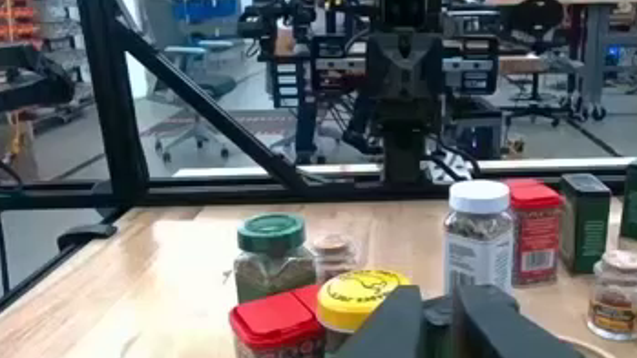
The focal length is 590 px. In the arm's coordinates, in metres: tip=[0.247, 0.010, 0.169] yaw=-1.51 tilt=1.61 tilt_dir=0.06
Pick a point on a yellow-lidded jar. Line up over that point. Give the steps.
Yellow-lidded jar: at (356, 291)
Going straight down, the gripper lands: below the picture
Gap right in the picture ≈ -0.023 m
Gap up in the picture ≈ 0.165 m
Picture right, in the arm's axes = (cos(yaw), sin(yaw)) = (cos(-1.51), sin(-1.51)) = (0.061, -0.998)
Picture up, in the arm's axes = (-sin(yaw), cos(yaw)) = (0.998, 0.061)
Move = gap right · picture right + gap up · picture up = -0.023 · (0.061, -0.998) + 0.165 · (0.998, 0.061) = (0.163, 0.033) m
Target = tip + move = (0.247, 0.010) + (0.163, 0.033) = (0.410, 0.043) m
Length of the move = √(0.163² + 0.033²) = 0.166 m
Lined up to begin with (within 0.02 m)? 0.166 ≥ 0.02, so no
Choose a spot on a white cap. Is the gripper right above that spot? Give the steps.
White cap: at (479, 198)
Going straight down, the gripper lands: below the picture
Gap right in the picture ≈ 0.060 m
Gap up in the picture ≈ 0.315 m
Picture right, in the arm's axes = (cos(yaw), sin(yaw)) = (cos(-1.51), sin(-1.51)) = (0.061, -0.998)
Picture up, in the arm's axes = (-sin(yaw), cos(yaw)) = (0.998, 0.061)
Move = gap right · picture right + gap up · picture up = 0.060 · (0.061, -0.998) + 0.315 · (0.998, 0.061) = (0.318, -0.041) m
Target = tip + move = (0.247, 0.010) + (0.318, -0.041) = (0.565, -0.031) m
Length of the move = √(0.318² + (-0.041)²) = 0.321 m
Lined up (within 0.02 m)? 0.321 ≥ 0.02, so no
